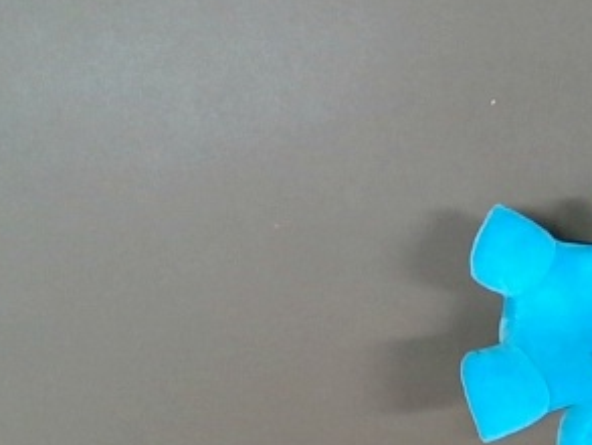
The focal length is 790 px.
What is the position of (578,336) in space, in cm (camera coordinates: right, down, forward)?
(18.0, 7.3, 47.9)

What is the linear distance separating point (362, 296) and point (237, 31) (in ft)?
0.651

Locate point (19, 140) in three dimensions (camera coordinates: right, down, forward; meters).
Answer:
(-0.189, -0.056, 0.572)

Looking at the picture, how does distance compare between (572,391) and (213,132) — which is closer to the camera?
(572,391)

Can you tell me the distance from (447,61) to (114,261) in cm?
27.0

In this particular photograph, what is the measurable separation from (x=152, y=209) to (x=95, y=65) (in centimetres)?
10.3

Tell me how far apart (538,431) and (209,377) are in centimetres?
24.7

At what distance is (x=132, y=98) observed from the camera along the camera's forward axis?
556 millimetres

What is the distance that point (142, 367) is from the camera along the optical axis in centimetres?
58.0

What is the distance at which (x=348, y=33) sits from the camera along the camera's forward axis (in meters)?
0.527

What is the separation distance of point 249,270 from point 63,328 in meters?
0.143

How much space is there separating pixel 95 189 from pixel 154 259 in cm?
6.3

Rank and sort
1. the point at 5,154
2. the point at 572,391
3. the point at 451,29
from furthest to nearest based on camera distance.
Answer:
the point at 5,154
the point at 451,29
the point at 572,391

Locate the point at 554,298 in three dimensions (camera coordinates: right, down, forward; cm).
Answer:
(16.7, 4.9, 48.8)

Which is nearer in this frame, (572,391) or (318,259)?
(572,391)

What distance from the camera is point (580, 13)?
50.1cm

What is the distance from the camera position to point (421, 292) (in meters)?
0.540

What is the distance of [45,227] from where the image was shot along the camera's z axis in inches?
22.72

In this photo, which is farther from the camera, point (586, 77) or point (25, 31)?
point (25, 31)

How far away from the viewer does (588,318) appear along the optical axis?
1.575 feet

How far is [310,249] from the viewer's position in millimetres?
550

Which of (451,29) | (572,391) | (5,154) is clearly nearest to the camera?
(572,391)

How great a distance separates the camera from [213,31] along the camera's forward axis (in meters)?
0.541
